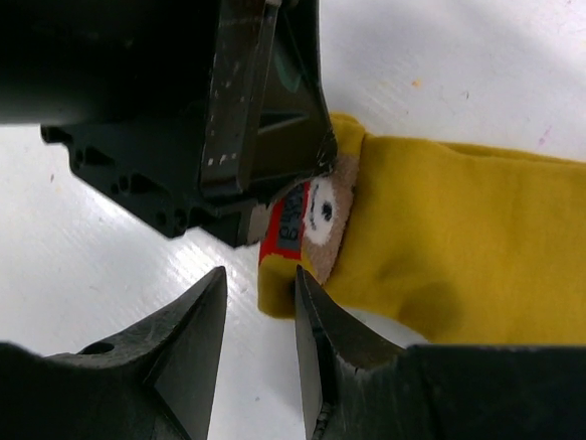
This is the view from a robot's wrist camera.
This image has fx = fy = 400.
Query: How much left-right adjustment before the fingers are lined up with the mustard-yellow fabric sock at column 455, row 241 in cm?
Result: right 8.1
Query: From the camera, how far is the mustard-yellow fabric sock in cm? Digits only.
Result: 16.4
